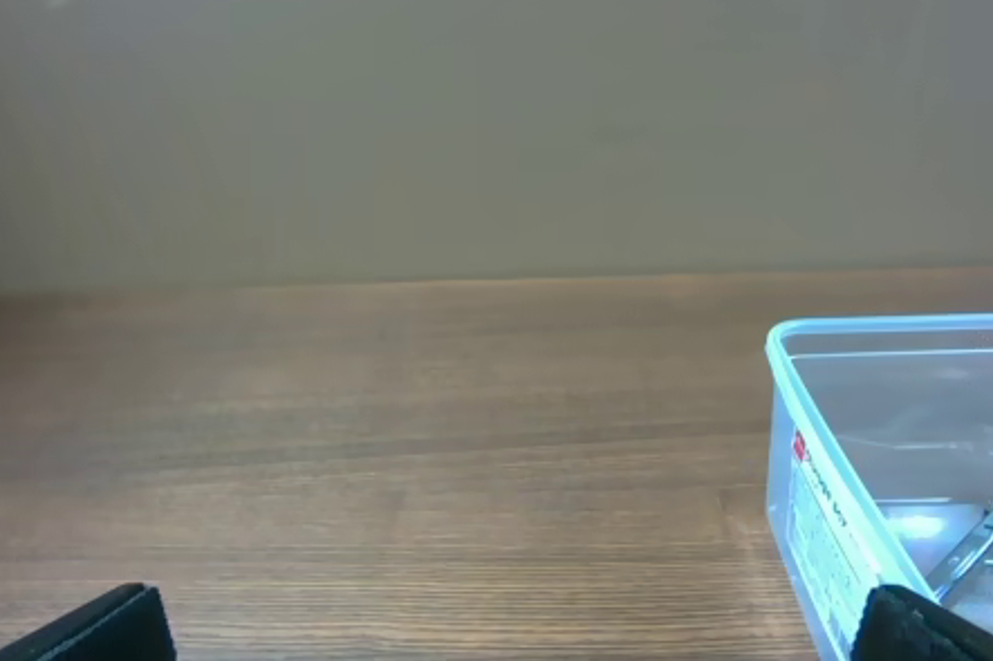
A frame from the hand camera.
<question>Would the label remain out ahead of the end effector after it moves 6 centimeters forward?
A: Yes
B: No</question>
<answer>A: Yes</answer>
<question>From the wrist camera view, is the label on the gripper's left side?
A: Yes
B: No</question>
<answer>B: No</answer>
